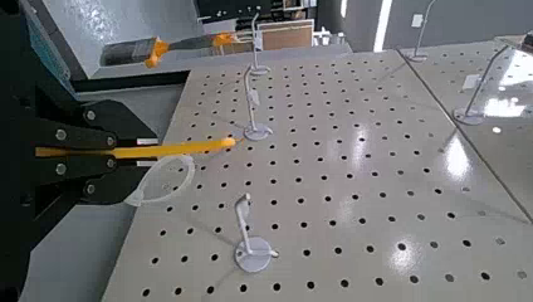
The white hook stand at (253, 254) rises 8 cm from the tabletop.
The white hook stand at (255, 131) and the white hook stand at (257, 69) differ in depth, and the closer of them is the white hook stand at (255, 131).
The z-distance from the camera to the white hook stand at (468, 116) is 36 cm.
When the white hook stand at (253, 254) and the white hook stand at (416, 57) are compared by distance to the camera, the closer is the white hook stand at (253, 254).
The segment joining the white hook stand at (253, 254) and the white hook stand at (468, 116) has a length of 33 cm.
